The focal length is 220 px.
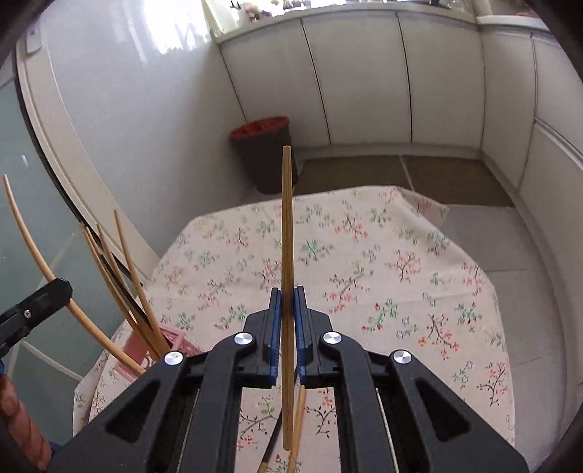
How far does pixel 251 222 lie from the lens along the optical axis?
432 mm

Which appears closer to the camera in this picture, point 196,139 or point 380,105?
point 196,139

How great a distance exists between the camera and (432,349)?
0.20 metres

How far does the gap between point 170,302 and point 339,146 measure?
1.00 metres

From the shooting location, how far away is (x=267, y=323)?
0.09 meters

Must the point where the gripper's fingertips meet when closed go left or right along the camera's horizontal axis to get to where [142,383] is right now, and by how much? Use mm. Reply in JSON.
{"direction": "left", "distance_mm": 47}

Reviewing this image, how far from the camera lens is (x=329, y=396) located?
0.20 meters

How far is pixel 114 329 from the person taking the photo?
338 mm

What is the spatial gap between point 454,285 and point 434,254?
0.195ft

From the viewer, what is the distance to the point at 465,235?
56.5cm

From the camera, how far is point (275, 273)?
13.32 inches

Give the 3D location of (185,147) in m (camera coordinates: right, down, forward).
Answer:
(-0.351, -0.322, 0.668)

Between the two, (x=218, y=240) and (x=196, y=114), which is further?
(x=196, y=114)

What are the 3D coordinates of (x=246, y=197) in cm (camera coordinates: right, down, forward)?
(-19.5, -21.0, 104.4)

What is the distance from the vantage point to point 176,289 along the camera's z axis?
1.211 ft

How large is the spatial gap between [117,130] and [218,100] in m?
0.52

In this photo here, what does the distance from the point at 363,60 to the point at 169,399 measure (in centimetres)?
105.8

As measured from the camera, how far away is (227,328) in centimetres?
29.0

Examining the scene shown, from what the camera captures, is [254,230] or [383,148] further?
[383,148]

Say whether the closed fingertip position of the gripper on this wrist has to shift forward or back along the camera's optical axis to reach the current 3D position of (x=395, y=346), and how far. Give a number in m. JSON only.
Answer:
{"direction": "forward", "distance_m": 0.086}

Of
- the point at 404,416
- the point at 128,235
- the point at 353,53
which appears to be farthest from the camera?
the point at 353,53

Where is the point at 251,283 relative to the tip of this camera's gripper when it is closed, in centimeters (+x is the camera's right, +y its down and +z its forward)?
(-5.6, 2.9, 20.7)

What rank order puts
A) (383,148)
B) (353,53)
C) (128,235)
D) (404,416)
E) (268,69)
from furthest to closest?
(383,148) > (268,69) > (353,53) > (128,235) > (404,416)

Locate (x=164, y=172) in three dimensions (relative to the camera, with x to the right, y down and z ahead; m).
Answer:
(-0.379, -0.213, 0.596)

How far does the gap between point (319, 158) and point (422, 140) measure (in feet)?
1.78

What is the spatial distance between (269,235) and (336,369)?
1.095ft

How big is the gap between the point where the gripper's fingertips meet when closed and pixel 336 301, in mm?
169
